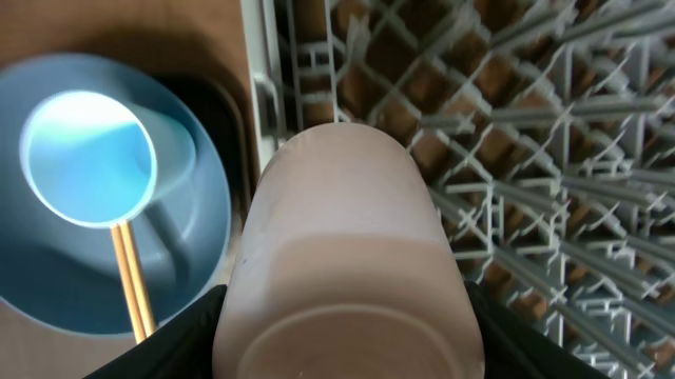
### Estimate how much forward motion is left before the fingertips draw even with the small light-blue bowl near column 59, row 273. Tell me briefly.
15.0 cm or so.

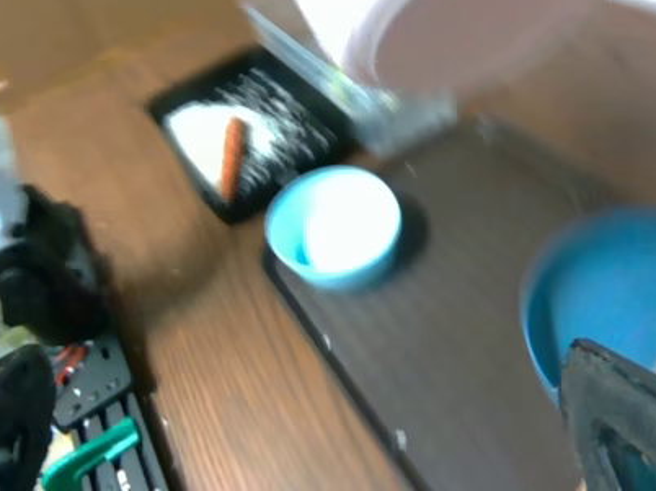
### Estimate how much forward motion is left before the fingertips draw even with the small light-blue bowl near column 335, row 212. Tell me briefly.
41.2 cm or so.

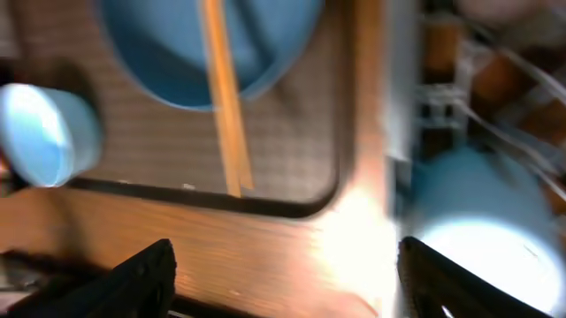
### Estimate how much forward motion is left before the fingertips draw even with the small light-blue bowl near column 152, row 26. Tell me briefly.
21.9 cm or so.

